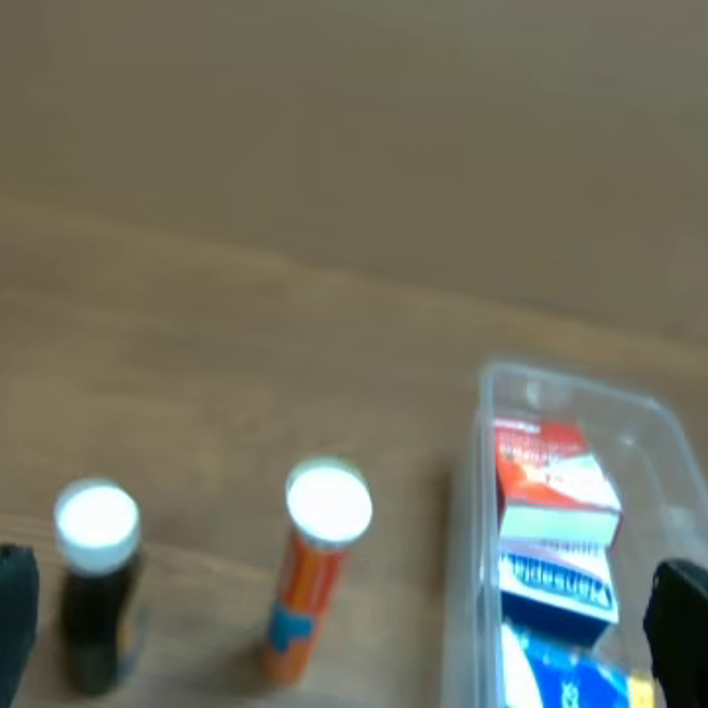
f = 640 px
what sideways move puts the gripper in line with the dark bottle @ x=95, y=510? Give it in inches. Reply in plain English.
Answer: The side offset from the fingertips to the dark bottle @ x=95, y=510 works out to 4.1 in left.
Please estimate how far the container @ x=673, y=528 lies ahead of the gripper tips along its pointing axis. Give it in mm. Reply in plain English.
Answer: The along-axis distance from the fingertips to the container @ x=673, y=528 works out to 233 mm.
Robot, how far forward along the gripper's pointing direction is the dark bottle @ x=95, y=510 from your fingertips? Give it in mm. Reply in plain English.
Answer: Looking down the gripper's axis, the fingertips are behind the dark bottle @ x=95, y=510 by 141 mm.
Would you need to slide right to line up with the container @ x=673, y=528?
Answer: Yes
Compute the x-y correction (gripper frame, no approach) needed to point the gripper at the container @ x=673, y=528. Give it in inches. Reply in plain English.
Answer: The in-plane displacement from the gripper axis to the container @ x=673, y=528 amounts to 8.0 in right and 7.6 in down.
